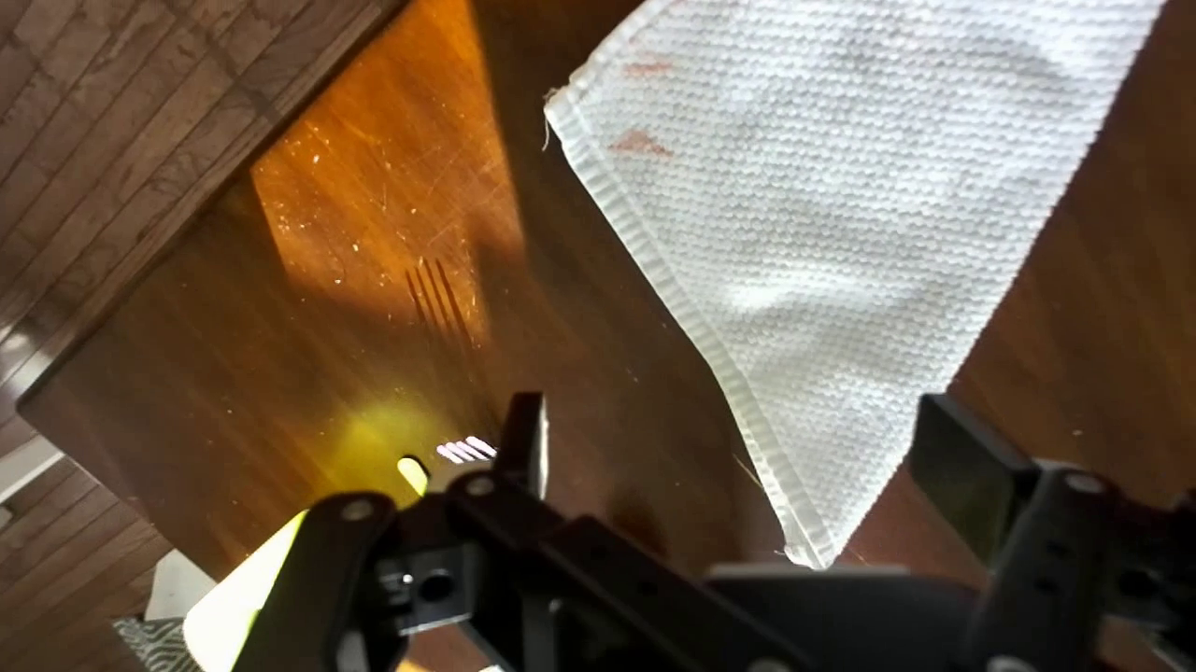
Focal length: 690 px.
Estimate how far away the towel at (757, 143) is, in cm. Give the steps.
Physical size ~ 18.9 cm
Endpoints: (600, 45), (1004, 296)
Apparent size = sqrt((1004 - 600)**2 + (296 - 45)**2) = 476 px
Depth = focal length * physical size / apparent size = 690 * 18.9 / 476 = 27.4 cm
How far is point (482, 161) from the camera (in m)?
0.298
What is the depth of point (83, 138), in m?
1.213
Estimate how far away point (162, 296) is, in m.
0.361
